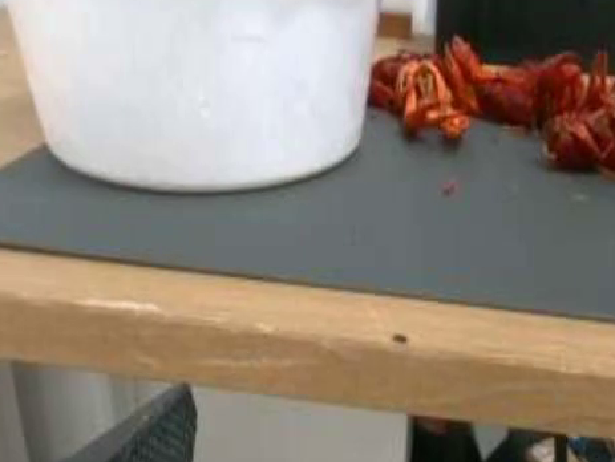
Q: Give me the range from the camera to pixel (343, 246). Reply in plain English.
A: The distance between the lens and pixel (343, 246) is 11.8 inches.
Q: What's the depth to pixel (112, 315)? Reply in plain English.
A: From the viewpoint of this photo, pixel (112, 315) is 10.1 inches away.
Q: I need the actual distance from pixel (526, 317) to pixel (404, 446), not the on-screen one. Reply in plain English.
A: Pixel (526, 317) and pixel (404, 446) are 32.9 inches apart.
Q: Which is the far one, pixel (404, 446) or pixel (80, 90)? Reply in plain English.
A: Of the two, pixel (404, 446) and pixel (80, 90), the farther is pixel (404, 446).
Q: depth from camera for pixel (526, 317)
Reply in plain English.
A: The camera is separated from pixel (526, 317) by 9.8 inches.
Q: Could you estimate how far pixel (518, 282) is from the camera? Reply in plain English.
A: The z-distance from the camera to pixel (518, 282) is 10.7 inches.
